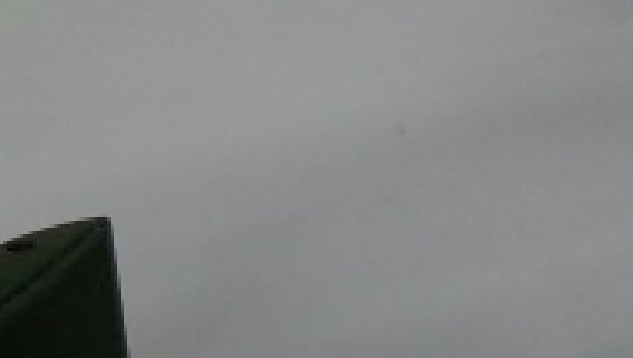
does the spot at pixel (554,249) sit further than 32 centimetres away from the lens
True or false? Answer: false
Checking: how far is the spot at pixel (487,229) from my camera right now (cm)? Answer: 16.4
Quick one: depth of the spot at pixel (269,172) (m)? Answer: 0.170
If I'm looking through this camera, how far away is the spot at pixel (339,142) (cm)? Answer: 17.5
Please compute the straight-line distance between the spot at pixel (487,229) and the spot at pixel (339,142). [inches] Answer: 1.6
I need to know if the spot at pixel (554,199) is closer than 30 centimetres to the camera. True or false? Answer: true
